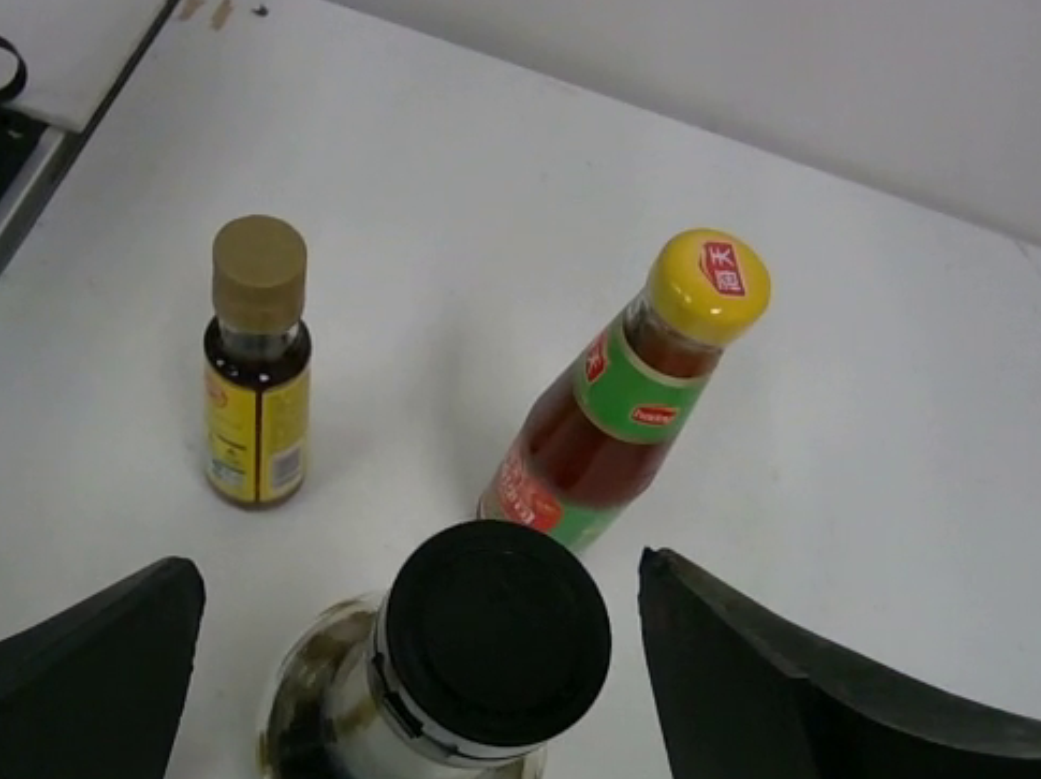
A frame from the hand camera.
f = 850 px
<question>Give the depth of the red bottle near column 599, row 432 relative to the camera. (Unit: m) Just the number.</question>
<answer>0.278</answer>
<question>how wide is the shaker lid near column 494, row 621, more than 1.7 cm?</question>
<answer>Yep.</answer>
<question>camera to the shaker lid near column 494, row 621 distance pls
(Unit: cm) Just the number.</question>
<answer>11.5</answer>
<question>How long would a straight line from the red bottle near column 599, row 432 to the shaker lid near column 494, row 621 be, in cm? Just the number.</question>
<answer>17.2</answer>
